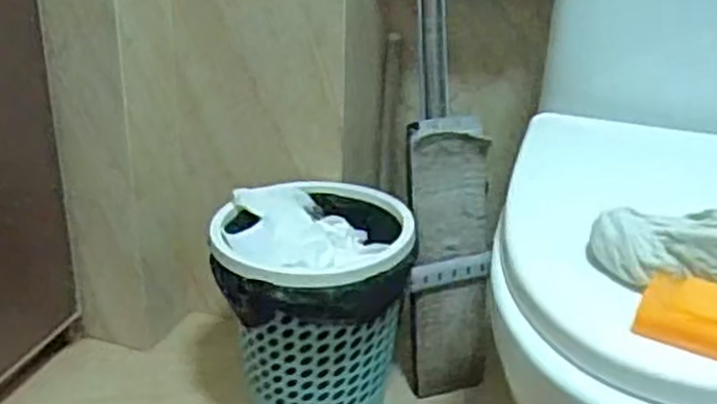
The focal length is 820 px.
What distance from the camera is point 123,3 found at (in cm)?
105.8

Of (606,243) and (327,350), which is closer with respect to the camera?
(606,243)

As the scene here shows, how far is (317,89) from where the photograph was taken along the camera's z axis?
1141 mm

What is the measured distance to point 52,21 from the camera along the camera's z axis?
107.5 centimetres

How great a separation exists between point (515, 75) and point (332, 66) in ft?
0.93

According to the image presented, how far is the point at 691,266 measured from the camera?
668 mm

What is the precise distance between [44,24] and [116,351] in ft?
1.64

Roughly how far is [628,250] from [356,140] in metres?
0.57

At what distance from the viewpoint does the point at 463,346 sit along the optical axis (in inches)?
45.98

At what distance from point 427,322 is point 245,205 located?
11.75 inches

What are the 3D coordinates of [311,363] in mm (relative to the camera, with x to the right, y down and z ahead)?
(-60, 204, 1038)

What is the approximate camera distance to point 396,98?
1295 millimetres

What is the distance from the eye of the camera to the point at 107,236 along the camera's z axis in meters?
1.19

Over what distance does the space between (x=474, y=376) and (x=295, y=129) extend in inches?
17.07

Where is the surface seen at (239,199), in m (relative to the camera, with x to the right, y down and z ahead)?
(-0.162, -0.004, 1.116)

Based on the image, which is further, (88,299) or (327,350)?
(88,299)

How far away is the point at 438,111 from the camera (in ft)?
3.64

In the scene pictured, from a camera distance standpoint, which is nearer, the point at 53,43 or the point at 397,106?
the point at 53,43

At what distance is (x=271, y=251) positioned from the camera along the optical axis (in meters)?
1.03

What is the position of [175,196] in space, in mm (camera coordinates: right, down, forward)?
(-267, -8, 1199)

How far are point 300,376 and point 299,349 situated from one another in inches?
1.78

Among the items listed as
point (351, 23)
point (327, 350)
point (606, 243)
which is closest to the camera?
point (606, 243)

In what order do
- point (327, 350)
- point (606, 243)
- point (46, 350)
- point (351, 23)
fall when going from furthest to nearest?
point (46, 350) > point (351, 23) > point (327, 350) > point (606, 243)
